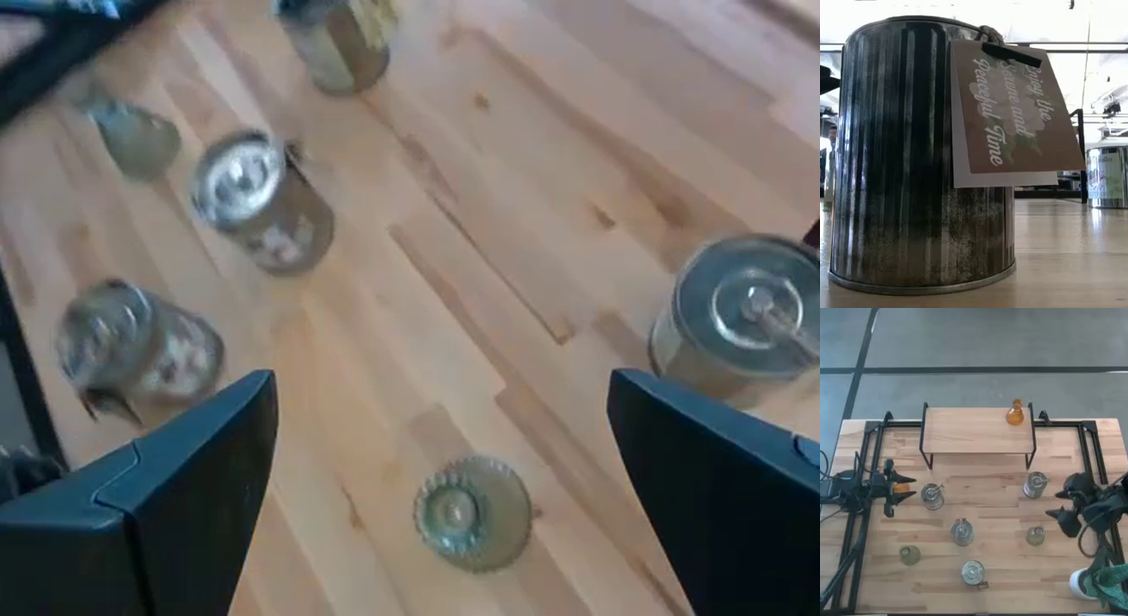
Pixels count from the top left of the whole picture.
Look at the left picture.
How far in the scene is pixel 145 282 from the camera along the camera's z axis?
483 millimetres

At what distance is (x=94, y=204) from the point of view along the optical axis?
53.3 cm

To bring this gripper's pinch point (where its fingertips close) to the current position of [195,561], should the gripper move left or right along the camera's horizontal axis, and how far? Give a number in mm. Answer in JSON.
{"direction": "left", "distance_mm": 37}

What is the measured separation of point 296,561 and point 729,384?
0.286m

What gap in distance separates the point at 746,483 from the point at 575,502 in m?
0.293

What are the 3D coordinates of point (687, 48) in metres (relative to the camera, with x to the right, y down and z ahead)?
(0.215, -0.200, 0.428)

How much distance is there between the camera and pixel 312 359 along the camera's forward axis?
41.7 centimetres

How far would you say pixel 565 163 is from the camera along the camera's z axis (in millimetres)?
422

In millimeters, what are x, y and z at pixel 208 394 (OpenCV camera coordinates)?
(-158, 67, 430)

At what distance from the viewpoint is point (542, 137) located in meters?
0.434

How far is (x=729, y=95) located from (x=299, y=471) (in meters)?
0.414

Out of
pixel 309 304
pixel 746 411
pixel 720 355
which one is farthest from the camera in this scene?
pixel 309 304

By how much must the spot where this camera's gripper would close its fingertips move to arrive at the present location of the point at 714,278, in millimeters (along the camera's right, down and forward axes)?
(145, -34, 171)

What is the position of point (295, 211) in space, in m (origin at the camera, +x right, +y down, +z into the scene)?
(-0.082, -0.068, 0.392)

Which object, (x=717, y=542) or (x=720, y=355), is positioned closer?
(x=717, y=542)

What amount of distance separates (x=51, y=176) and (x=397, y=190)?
378 mm

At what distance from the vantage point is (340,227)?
0.452 m

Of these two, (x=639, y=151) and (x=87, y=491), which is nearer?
(x=87, y=491)

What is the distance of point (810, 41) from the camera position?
40.4cm

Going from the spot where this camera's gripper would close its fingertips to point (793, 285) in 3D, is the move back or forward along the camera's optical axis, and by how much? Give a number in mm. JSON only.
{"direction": "forward", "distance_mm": 159}

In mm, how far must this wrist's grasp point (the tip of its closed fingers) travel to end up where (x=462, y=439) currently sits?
272

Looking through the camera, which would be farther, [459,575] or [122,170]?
[122,170]

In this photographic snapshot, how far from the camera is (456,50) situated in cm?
48.4

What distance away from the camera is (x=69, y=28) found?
605 millimetres

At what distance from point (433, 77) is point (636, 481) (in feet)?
1.466

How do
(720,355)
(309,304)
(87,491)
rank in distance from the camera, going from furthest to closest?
(309,304), (720,355), (87,491)

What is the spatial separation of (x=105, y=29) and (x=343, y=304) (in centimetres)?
44.8
